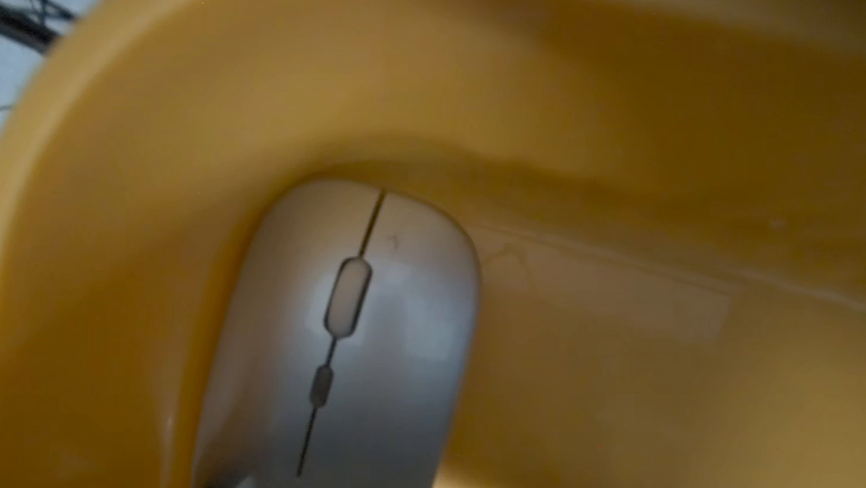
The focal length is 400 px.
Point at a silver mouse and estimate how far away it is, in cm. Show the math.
Pixel: (339, 362)
Endpoints: (210, 374), (447, 437)
Size in pixels = √((447 - 210)² + (437 - 374)²) = 245 px
Physical size ≈ 5.4 cm
Distance = focal length · physical size / size in pixels = 400 · 5.4 / 245 = 8.8 cm
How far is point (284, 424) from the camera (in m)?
0.08
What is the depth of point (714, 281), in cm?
9.5
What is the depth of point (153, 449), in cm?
8.0
